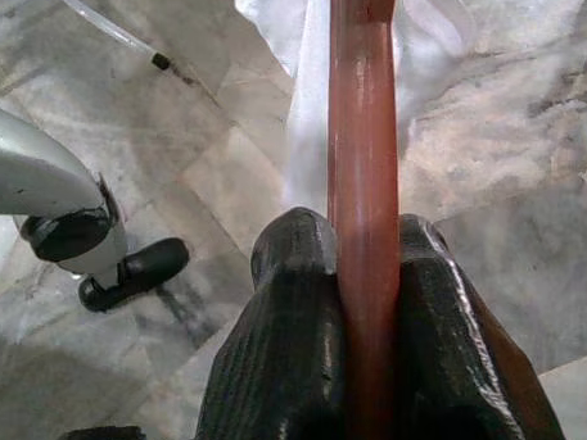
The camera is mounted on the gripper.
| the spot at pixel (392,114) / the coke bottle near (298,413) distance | Coke bottle not found. |
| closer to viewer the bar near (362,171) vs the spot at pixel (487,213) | The bar near (362,171). |
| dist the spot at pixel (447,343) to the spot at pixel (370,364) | 1.1 cm. |
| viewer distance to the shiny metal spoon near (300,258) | No shiny metal spoon in view. |
